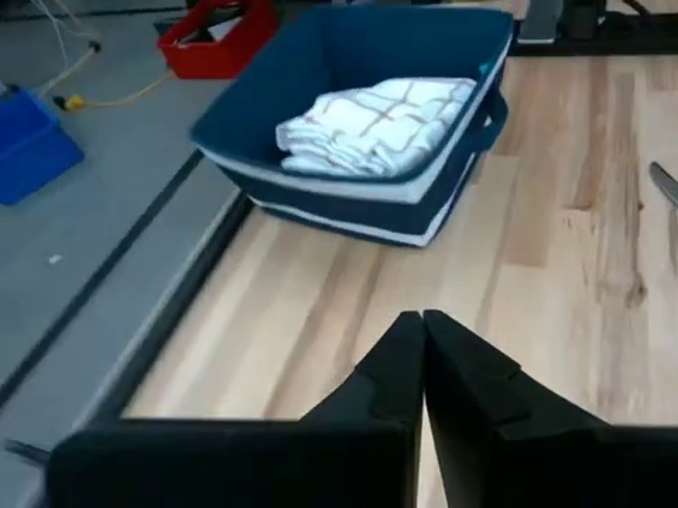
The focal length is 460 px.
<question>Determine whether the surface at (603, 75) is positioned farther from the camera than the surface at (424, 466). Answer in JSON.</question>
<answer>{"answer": true}</answer>
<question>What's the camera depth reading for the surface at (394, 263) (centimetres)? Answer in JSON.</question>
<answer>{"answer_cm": 49.3}</answer>
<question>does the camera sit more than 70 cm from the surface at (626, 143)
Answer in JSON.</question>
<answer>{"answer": false}</answer>
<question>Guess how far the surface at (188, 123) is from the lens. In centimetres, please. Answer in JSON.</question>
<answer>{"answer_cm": 239.2}</answer>
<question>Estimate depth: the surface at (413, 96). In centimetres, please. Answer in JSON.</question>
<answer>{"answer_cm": 53.4}</answer>
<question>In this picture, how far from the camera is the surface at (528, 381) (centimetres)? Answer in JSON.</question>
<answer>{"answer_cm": 6.9}</answer>
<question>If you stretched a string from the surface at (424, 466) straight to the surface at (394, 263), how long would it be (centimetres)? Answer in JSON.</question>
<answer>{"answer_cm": 20.9}</answer>
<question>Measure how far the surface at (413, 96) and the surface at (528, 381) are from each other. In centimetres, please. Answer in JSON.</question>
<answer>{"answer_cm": 51.1}</answer>
